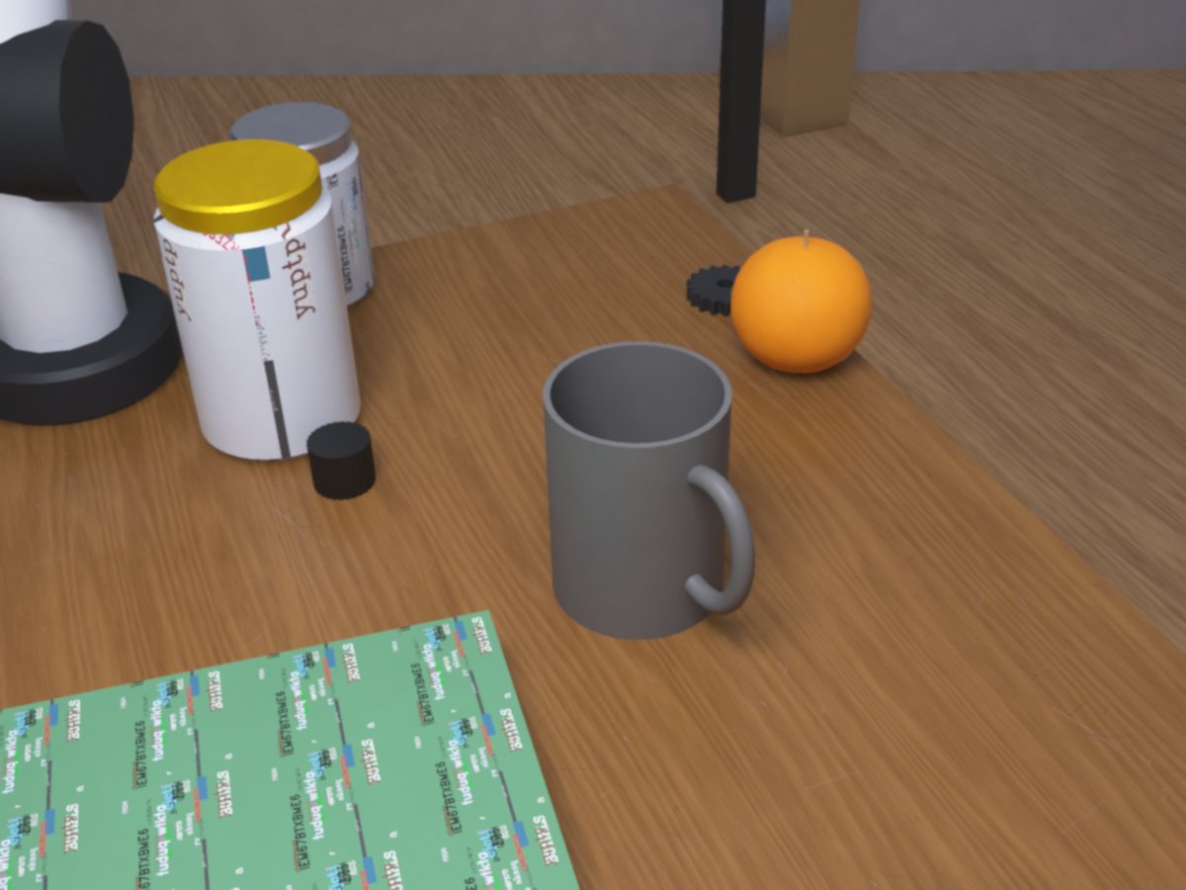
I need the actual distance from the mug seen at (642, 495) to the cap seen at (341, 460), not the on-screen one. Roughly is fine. Roughly 19 centimetres.
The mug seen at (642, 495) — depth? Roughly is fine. Roughly 60 centimetres.
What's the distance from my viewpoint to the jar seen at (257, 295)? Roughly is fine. Roughly 70 centimetres.
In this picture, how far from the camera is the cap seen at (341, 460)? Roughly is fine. Roughly 72 centimetres.
